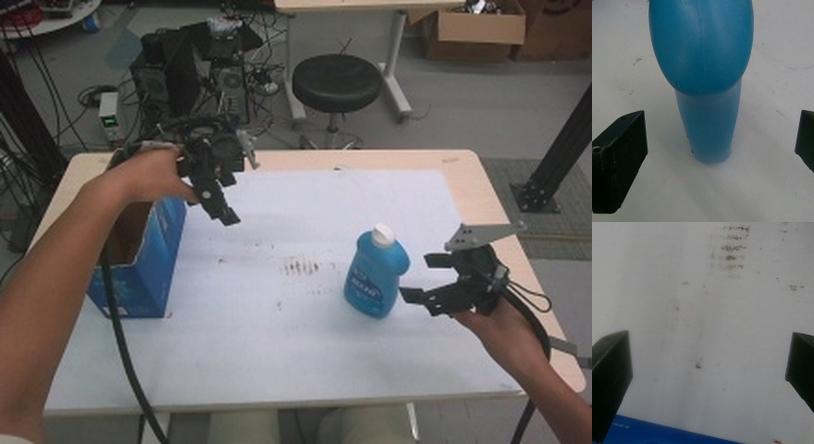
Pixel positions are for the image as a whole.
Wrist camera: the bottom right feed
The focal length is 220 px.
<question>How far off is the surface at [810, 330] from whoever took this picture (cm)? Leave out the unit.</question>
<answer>26.4</answer>
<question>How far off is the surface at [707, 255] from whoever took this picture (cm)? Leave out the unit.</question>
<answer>26.6</answer>
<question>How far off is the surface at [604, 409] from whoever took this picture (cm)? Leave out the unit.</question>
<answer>7.5</answer>
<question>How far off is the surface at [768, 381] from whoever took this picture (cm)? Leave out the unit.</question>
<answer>26.9</answer>
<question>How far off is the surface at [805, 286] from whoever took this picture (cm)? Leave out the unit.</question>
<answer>26.2</answer>
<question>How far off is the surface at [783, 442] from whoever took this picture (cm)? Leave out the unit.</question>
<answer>27.1</answer>
